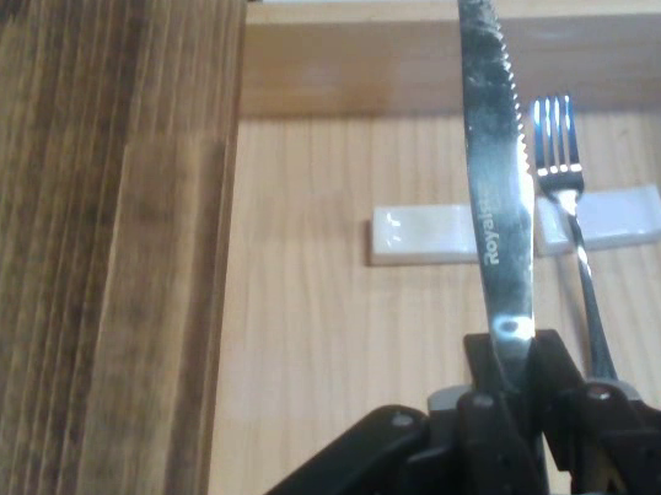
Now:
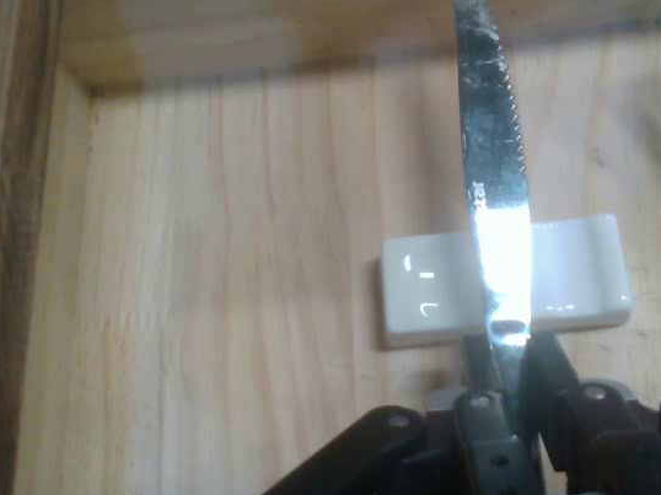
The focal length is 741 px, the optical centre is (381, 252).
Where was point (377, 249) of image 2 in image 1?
[369, 213]
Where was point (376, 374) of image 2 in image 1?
[364, 278]
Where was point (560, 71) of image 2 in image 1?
hidden
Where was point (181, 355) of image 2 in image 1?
[258, 262]
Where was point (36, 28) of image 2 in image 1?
[236, 88]
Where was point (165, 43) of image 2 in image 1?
[261, 94]
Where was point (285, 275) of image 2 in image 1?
[317, 225]
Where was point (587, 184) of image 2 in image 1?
hidden
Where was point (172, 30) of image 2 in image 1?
[267, 87]
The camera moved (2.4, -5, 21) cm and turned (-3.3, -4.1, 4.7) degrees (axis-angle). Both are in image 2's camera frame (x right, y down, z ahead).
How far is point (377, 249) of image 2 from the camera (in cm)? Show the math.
Same point in image 1: (369, 213)
Lens distortion: small
Without the rotation = (369, 213) rotated by (3.3, 4.1, -4.7) degrees = (417, 169)
Parallax in y = 169 - 249 = -80 px
Pixels from centre = 169 - 252 = -83 px
Depth = (focal length × move down - pixels from centre × move ahead) / parallax = (741 × (-5) - (-83) × 21) / (-80) = (-3705 - (-1743)) / (-80) = -1962 / (-80) = 24.5 cm
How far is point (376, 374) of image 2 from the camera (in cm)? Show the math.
Same point in image 1: (364, 278)
Lens distortion: small
Without the rotation = (364, 278) rotated by (3.3, 4.1, -4.7) degrees = (417, 234)
Parallax in y = 234 - 374 = -140 px
Pixels from centre = 234 - 252 = -18 px
Depth = (focal length × move down - pixels from centre × move ahead) / parallax = (741 × (-5) - (-18) × 21) / (-140) = (-3705 - (-378)) / (-140) = -3327 / (-140) = 23.8 cm
